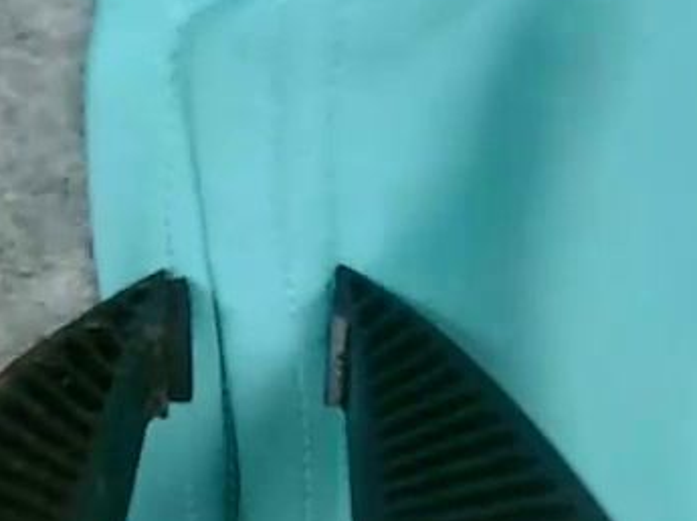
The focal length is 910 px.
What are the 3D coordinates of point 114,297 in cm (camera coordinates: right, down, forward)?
(-3.0, 0.5, 11.5)

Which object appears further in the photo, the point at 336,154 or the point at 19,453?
the point at 336,154

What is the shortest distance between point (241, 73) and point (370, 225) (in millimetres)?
27

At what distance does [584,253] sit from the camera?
0.408ft

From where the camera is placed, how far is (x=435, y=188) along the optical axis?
12.0 cm

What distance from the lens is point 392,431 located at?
10.1cm

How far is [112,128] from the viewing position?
10.7cm

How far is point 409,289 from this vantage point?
126 mm

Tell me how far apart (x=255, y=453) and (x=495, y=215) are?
0.156 feet

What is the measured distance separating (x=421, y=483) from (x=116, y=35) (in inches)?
2.32

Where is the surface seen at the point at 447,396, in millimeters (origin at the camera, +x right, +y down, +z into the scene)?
(11, 15, 106)

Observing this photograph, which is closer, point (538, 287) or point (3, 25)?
point (3, 25)

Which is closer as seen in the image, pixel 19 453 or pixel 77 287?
pixel 19 453

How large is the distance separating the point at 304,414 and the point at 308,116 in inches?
1.73

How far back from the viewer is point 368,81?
4.37 inches

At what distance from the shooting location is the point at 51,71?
103 millimetres

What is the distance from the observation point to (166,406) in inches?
4.88

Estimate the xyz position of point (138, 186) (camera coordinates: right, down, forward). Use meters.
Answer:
(-0.026, -0.009, 0.111)

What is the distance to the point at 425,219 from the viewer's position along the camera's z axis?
0.400 ft

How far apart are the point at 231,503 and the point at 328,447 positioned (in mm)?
17
